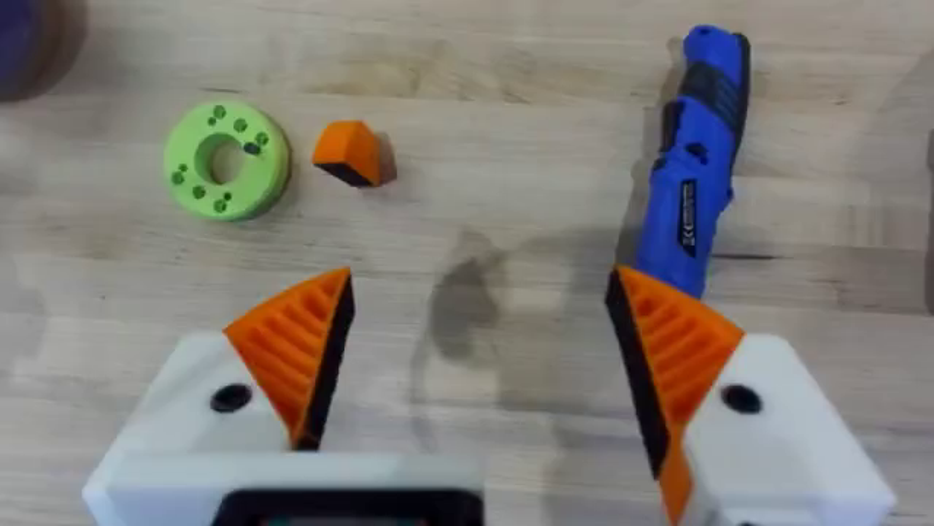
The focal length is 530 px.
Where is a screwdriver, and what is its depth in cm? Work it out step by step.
Position in the image: (699, 168)
Opposite edges: (659, 150), (731, 169)
Apparent size = sqrt((731 - 659)^2 + (169 - 150)^2) = 74 px
Actual size ≈ 4.7 cm
Depth = focal length * actual size / apparent size = 530 * 4.7 / 74 = 33.7 cm
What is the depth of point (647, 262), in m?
0.353
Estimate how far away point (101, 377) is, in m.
0.411
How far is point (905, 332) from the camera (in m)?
0.376
